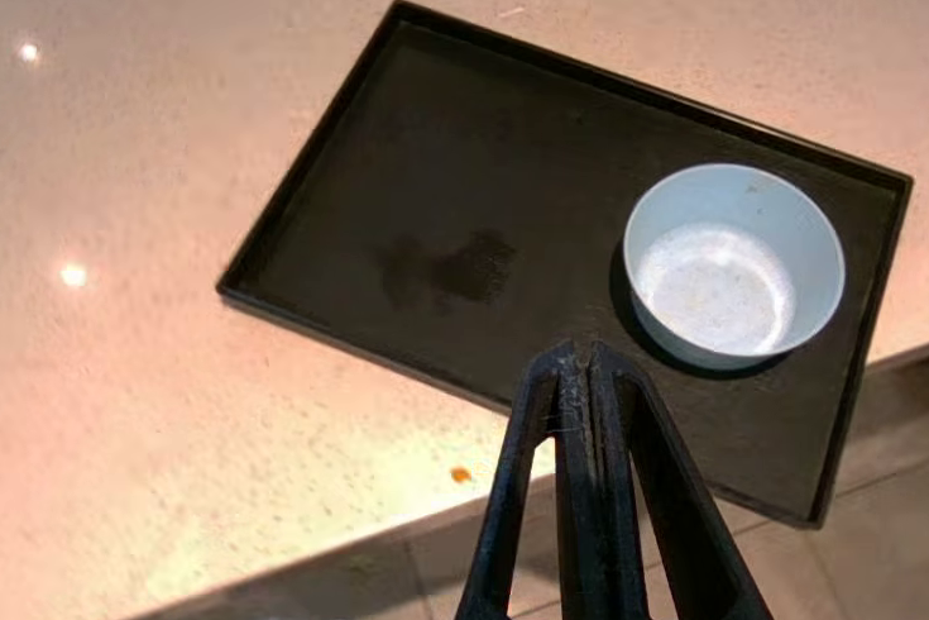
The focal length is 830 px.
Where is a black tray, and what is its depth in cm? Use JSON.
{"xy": [430, 248], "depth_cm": 49.4}
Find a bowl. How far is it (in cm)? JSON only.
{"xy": [733, 252], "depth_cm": 49.6}
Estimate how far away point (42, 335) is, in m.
0.46
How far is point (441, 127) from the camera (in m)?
0.53
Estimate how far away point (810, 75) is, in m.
0.57
